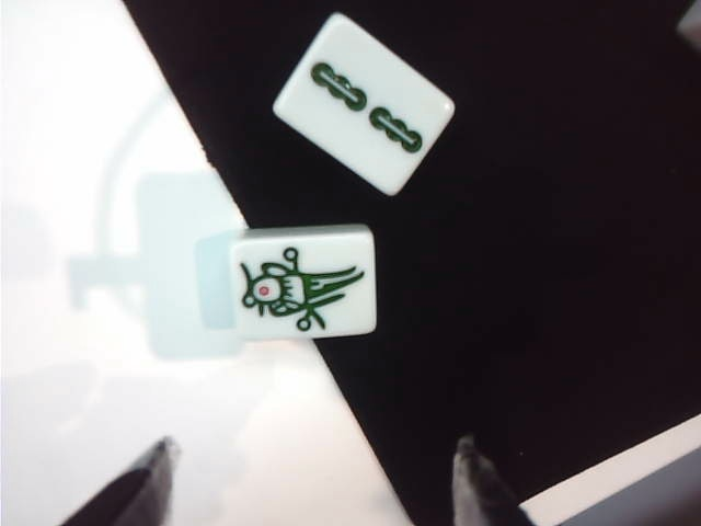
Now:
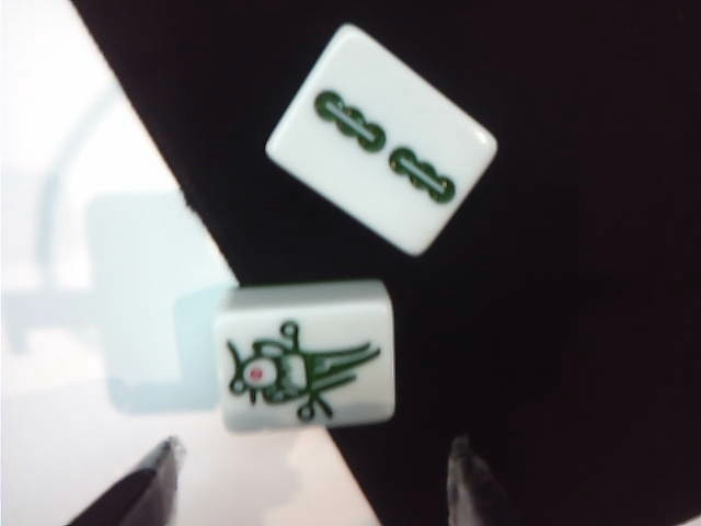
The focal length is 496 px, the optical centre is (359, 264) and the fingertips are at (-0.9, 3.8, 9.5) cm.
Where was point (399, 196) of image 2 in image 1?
[377, 146]
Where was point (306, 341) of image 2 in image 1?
[304, 264]
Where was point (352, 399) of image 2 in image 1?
[341, 313]
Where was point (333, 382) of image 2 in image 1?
[326, 299]
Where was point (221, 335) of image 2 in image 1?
[236, 258]
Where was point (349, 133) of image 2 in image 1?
[338, 95]
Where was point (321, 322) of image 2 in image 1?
[316, 248]
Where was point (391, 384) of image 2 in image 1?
[373, 300]
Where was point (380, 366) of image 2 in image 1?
[364, 286]
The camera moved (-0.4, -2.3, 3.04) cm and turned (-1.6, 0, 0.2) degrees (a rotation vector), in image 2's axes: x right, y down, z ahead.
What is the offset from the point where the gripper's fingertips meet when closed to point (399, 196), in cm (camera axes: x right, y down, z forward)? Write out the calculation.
Match in image 1: (377, 146)
Lens distortion: small
Without the rotation = (377, 146) rotated by (1.6, 0, -0.2) degrees = (377, 131)
Shift in y = 131 - 196 = -65 px
Pixels from centre = 131 - 264 = -133 px
Depth = (focal length × move down - pixels from centre × move ahead) / shift = (496 × (-2.3) - (-133) × 3.04) / (-65) = (-1140.8 - (-404.32)) / (-65) = -736.48 / (-65) = 11.3 cm
Right of the camera = (x - centre x) × depth / focal length = (399 - 359) × 11.3 / 496 = 0.9 cm
Down from the camera = (y - centre y) × depth / focal length = (196 - 264) × 11.3 / 496 = -1.5 cm
Offset = (right, down, depth) - fingertips = (0.9, -1.5, 11.3) - (-0.9, 3.8, 9.5) = (1.8, -5.3, 1.8) cm
If I closed now, would that point be between the fingertips? no
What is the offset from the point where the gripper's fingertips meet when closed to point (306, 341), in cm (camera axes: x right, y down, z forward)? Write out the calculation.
Match in image 1: (304, 264)
Lens distortion: small
Without the rotation = (304, 264) rotated by (1.6, 0, -0.2) degrees = (304, 250)
Shift in y = 250 - 341 = -91 px
Pixels from centre = 250 - 264 = -14 px
Depth = (focal length × move down - pixels from centre × move ahead) / shift = (496 × (-2.3) - (-14) × 3.04) / (-91) = (-1140.8 - (-42.56)) / (-91) = -1098.24 / (-91) = 12.1 cm
Right of the camera = (x - centre x) × depth / focal length = (306 - 359) × 12.1 / 496 = -1.3 cm
Down from the camera = (y - centre y) × depth / focal length = (341 - 264) × 12.1 / 496 = 1.9 cm
Offset = (right, down, depth) - fingertips = (-1.3, 1.9, 12.1) - (-0.9, 3.8, 9.5) = (-0.4, -1.9, 2.6) cm
If I closed now, would that point be between the fingertips? no
